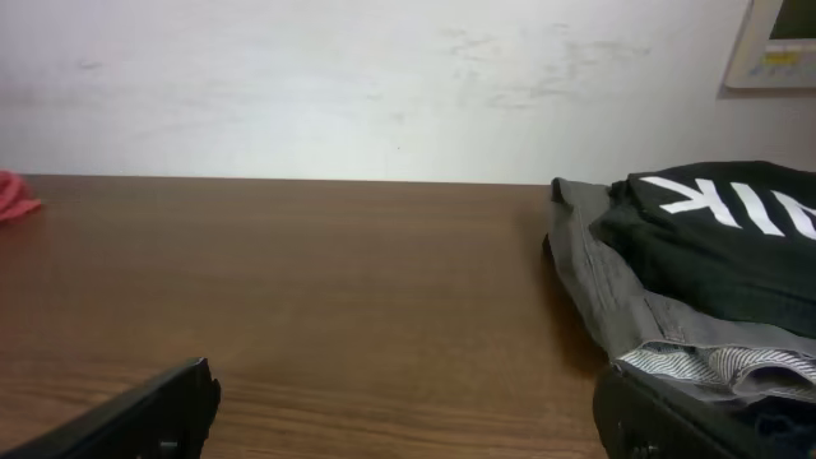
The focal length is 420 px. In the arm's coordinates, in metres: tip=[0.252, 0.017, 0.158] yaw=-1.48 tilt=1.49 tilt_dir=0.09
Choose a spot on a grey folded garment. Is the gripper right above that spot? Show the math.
Grey folded garment: pixel (612, 300)
Going straight down, the gripper lands: below the image
Error right in the image ≈ 0.146 m
Error up in the image ≈ 0.167 m
Image right, in the arm's axes = (cos(yaw), sin(yaw)) = (cos(-1.48), sin(-1.48)) = (0.091, -0.996)
Image up, in the arm's axes = (-sin(yaw), cos(yaw)) = (0.996, 0.091)
Move = error right * image right + error up * image up = 0.146 * (0.091, -0.996) + 0.167 * (0.996, 0.091) = (0.180, -0.130) m
Goal = tip + move = (0.252, 0.017) + (0.180, -0.130) = (0.432, -0.113) m
Length of the move = sqrt(0.180^2 + (-0.130)^2) = 0.222 m
Lined up (within 0.02 m)? 0.222 >= 0.02, so no
